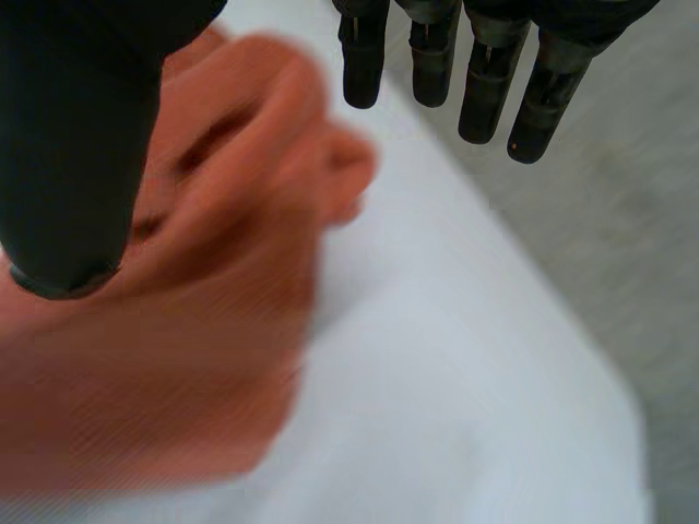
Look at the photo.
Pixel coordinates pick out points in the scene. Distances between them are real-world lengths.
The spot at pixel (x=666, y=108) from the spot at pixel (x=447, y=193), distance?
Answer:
Somewhere around 0.270 m.
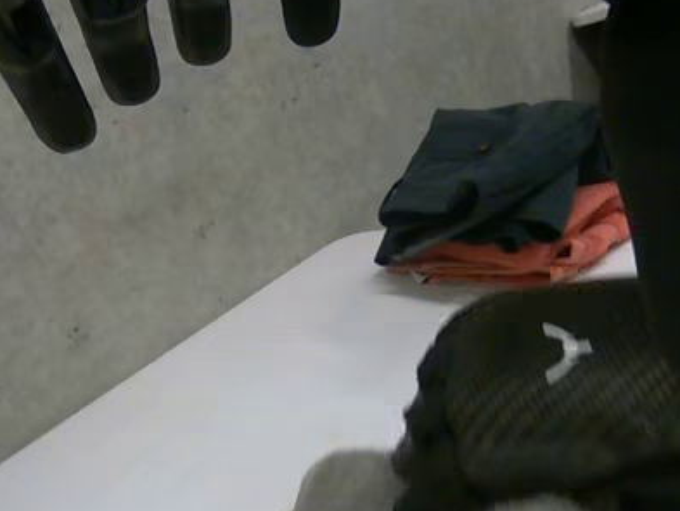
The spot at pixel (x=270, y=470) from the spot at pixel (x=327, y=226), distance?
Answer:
Somewhere around 0.577 m.
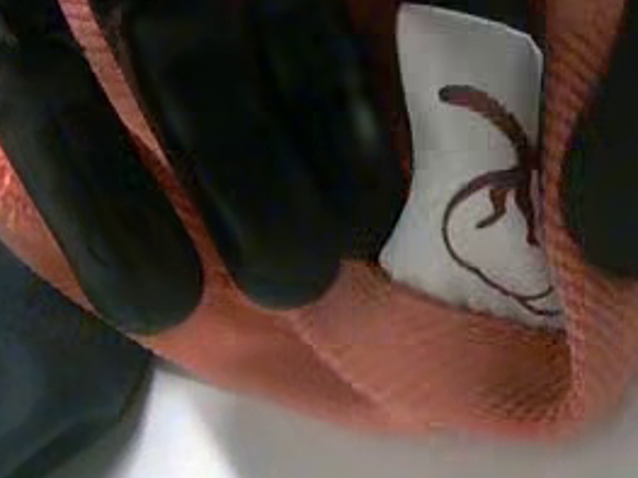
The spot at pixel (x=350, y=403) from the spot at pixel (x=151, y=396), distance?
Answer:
Somewhere around 0.056 m.
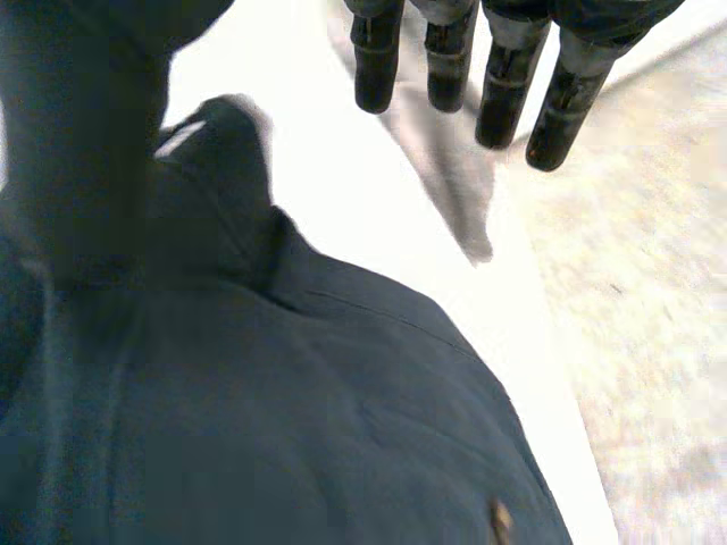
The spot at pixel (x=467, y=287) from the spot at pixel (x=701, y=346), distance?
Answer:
Somewhere around 0.335 m.
